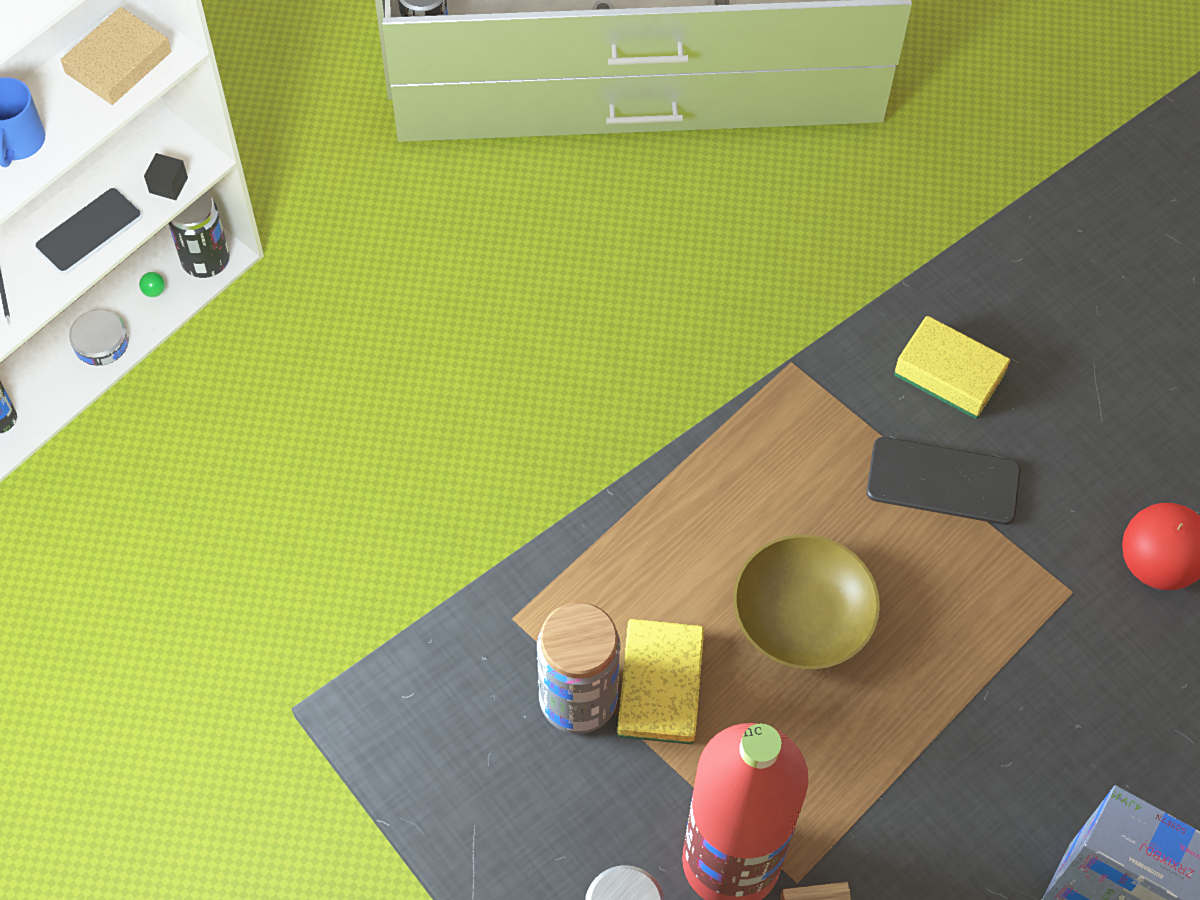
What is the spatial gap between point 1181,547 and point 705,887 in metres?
0.55

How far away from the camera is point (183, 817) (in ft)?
8.88

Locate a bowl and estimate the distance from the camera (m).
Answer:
[806, 601], 1.886 m

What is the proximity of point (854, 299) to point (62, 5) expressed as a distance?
4.270 feet

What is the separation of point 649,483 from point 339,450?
1.12m

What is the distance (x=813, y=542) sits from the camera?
1.89 meters

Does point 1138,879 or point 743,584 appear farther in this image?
point 743,584

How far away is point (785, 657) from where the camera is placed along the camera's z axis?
1846 mm

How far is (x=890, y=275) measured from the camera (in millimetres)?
3133

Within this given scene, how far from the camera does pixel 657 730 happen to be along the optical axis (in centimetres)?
180.3

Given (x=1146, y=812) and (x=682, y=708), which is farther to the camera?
(x=682, y=708)

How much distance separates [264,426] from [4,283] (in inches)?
17.07

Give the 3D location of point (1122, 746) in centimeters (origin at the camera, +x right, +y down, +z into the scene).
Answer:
(48.1, 27.3, 182.8)

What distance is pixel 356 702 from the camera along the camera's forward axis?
6.030 ft

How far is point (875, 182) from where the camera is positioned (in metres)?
3.22

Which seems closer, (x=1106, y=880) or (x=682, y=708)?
(x=1106, y=880)

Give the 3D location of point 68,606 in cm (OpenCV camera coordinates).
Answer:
(-76.3, 22.5, 285.1)

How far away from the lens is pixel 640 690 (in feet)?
5.97

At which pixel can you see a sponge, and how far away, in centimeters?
(951, 367), 197.5 centimeters
